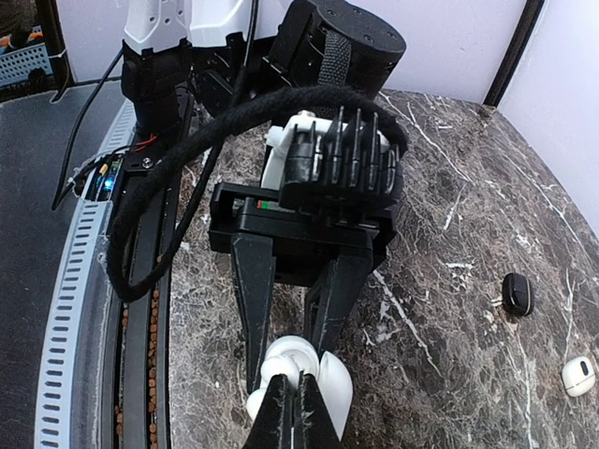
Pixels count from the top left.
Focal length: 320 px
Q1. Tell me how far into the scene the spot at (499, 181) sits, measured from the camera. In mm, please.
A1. about 459 millimetres

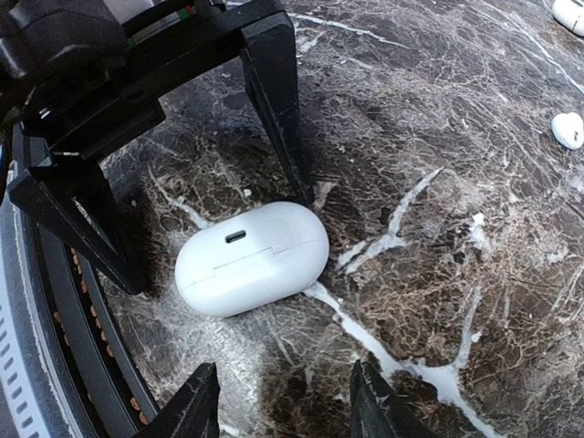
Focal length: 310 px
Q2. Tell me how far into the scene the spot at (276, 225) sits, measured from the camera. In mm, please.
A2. about 122 millimetres

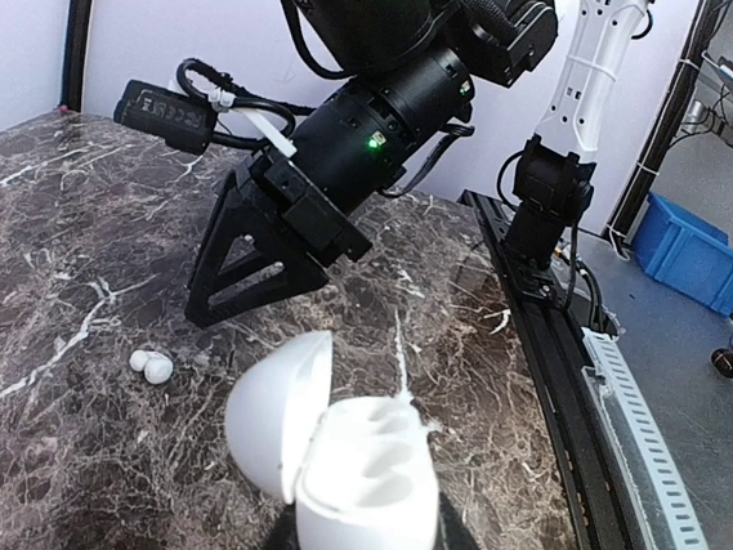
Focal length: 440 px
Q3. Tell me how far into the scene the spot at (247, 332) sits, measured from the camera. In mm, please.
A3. about 296 millimetres

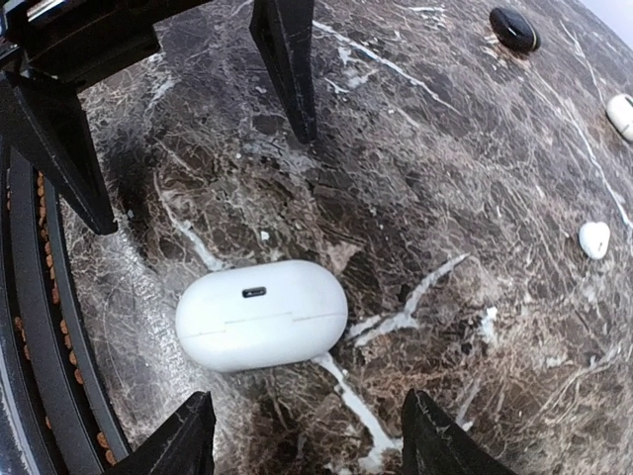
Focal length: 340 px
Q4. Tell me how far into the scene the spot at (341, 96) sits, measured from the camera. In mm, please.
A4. about 191 millimetres

